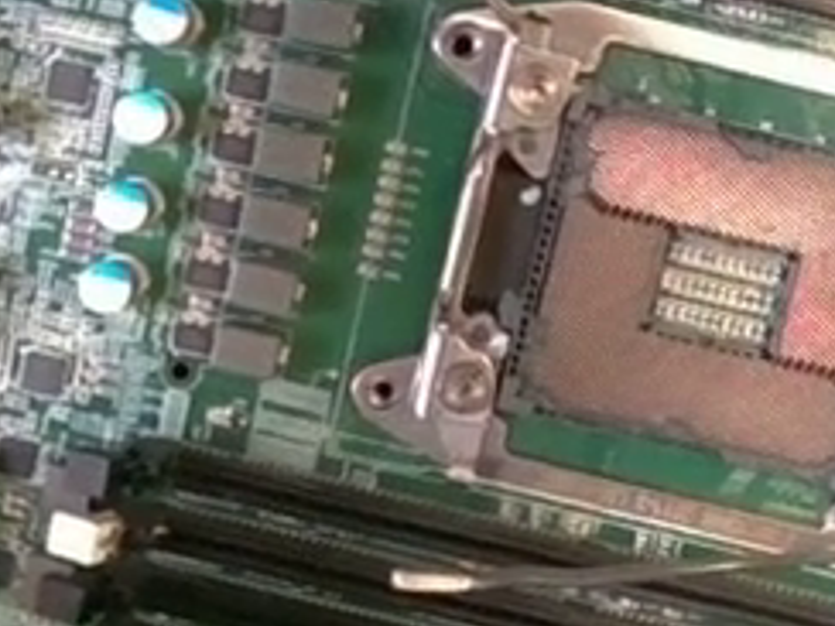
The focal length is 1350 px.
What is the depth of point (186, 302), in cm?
21.6
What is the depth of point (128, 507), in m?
0.213
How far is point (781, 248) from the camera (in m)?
0.210
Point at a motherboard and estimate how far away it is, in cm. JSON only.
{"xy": [463, 124], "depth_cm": 21.1}
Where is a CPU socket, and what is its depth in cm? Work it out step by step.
Pixel: (761, 302)
Opposite edges: (671, 530), (783, 50)
Apparent size = √((783 - 671)² + (530 - 50)²) = 493 px
True size ≈ 7.7 cm
Depth = focal length · true size / apparent size = 1350 · 7.7 / 493 = 21.1 cm
